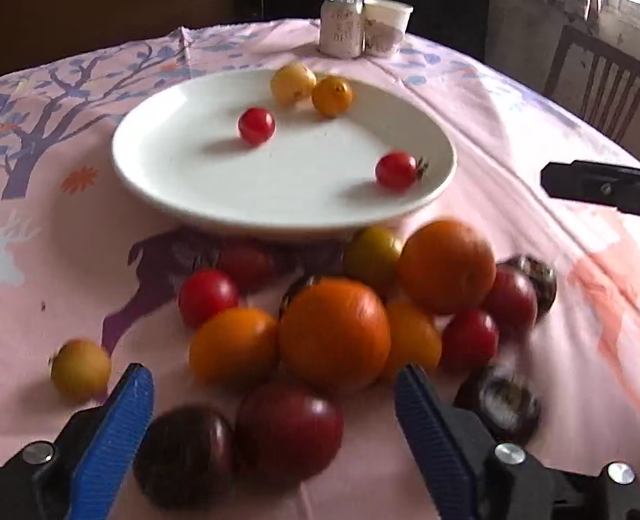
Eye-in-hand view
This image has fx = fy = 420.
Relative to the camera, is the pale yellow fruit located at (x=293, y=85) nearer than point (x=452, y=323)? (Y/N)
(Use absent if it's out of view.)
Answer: N
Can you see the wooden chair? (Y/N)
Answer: Y
